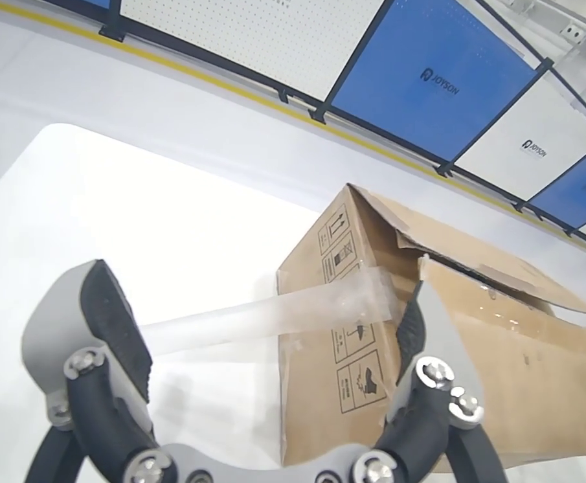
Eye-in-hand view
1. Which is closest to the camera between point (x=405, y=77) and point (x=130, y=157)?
point (x=130, y=157)
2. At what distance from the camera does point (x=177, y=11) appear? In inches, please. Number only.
73.6
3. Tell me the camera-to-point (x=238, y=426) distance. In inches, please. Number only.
10.9
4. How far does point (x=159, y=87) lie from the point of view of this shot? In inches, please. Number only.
69.3
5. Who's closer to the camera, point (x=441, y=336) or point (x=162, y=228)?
point (x=441, y=336)
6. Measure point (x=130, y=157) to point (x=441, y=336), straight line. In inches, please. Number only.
18.0
